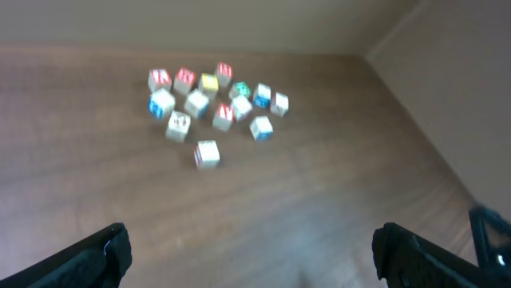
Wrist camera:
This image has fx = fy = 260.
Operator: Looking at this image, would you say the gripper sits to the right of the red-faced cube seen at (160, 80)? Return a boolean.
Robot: true
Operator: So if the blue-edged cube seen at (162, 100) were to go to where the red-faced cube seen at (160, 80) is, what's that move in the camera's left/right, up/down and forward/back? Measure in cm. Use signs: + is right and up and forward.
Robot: -1.1, 3.8, 2.1
